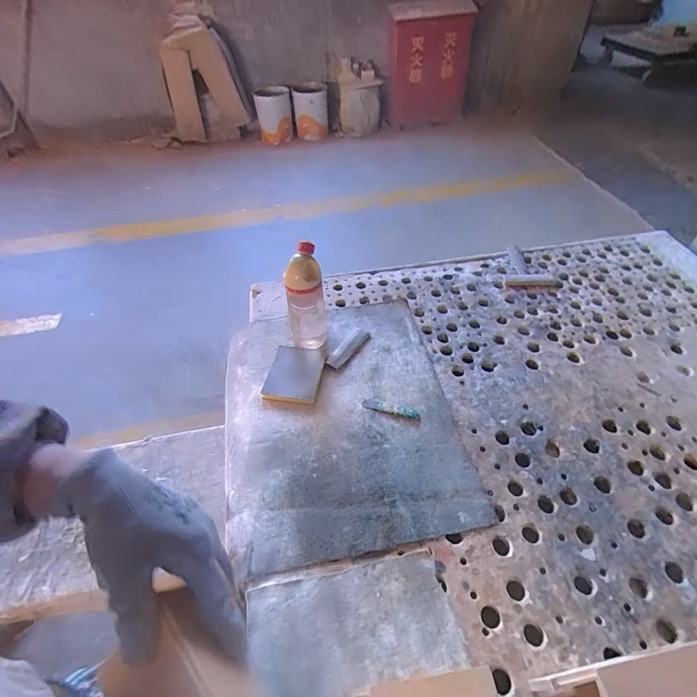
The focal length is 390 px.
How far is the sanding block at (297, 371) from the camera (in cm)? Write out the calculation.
Edges: (262, 397), (324, 350)
Real size ~ 15.3 cm
Apparent size = sqrt((324 - 262)**2 + (397 - 350)**2) = 78 px
Depth = focal length * real size / apparent size = 390 * 15.3 / 78 = 76.5 cm
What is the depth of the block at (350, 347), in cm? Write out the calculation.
Edges: (365, 330), (330, 368)
Real size ~ 10.6 cm
Apparent size = sqrt((365 - 330)**2 + (368 - 330)**2) = 52 px
Depth = focal length * real size / apparent size = 390 * 10.6 / 52 = 79.5 cm
